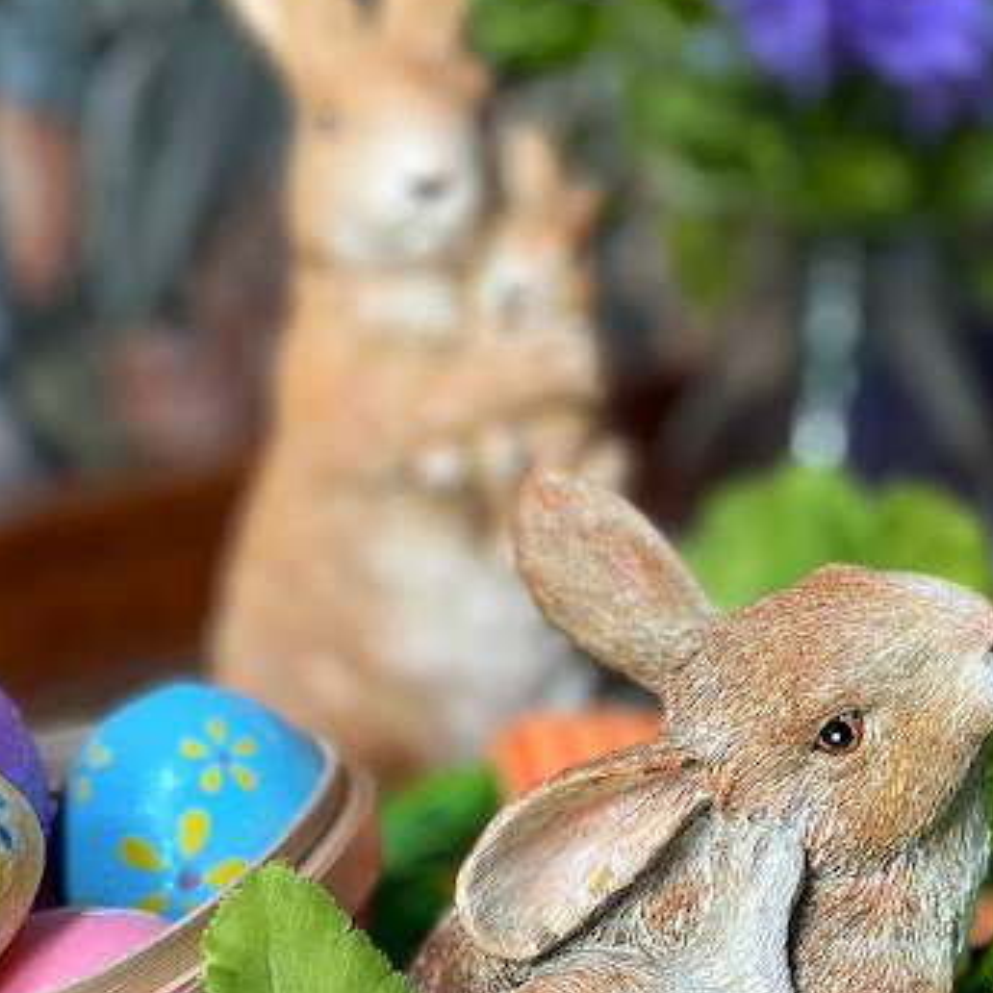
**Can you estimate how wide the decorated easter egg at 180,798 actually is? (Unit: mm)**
About 46 mm

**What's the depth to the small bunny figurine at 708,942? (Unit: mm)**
About 415 mm

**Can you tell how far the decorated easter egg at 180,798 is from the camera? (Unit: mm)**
About 470 mm

